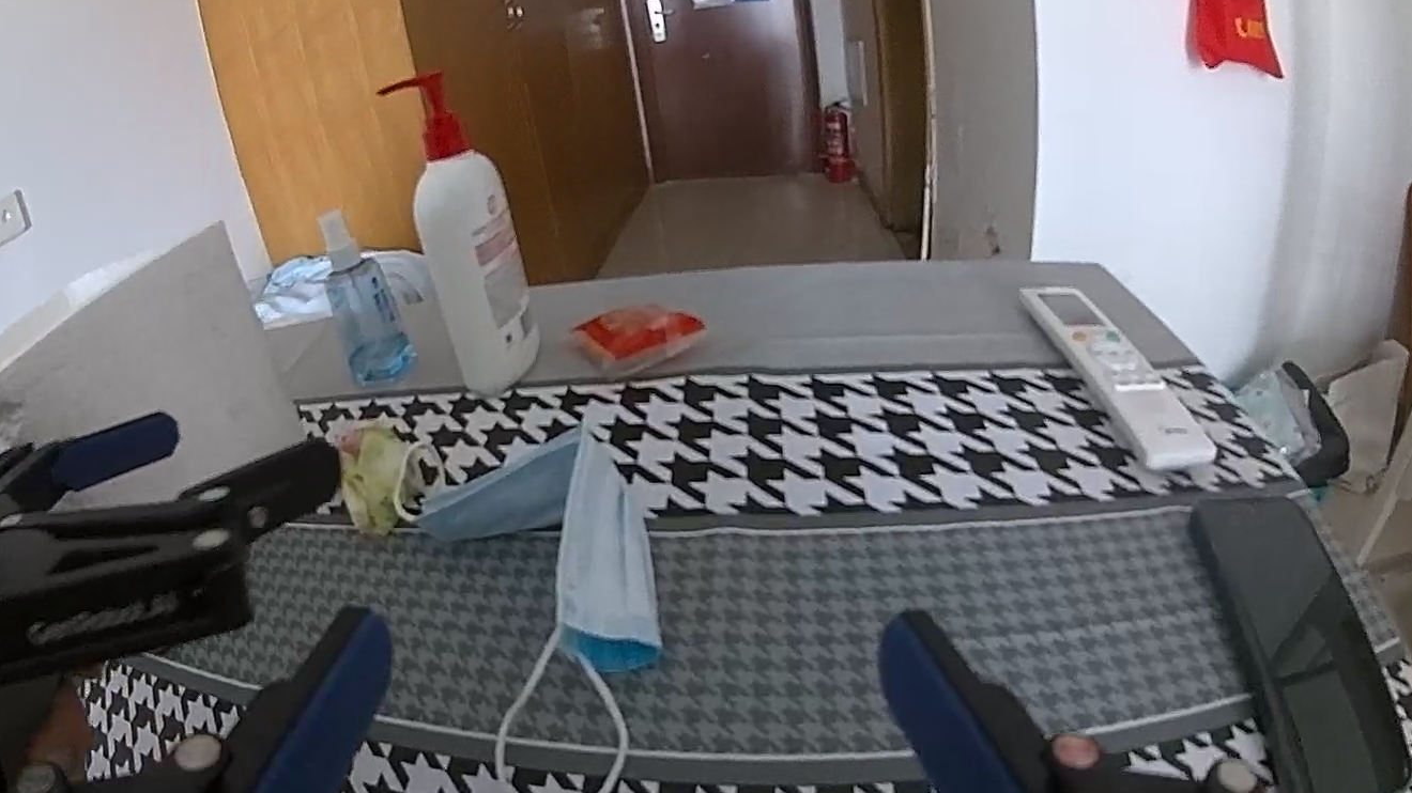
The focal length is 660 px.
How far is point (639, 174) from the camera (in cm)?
345.8
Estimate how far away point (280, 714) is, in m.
0.076
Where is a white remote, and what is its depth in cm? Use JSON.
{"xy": [1152, 418], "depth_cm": 25.2}
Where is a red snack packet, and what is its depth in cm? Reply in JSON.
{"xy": [623, 341], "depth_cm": 38.7}
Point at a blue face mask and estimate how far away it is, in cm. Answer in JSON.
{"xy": [605, 577], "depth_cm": 23.0}
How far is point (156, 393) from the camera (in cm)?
25.3
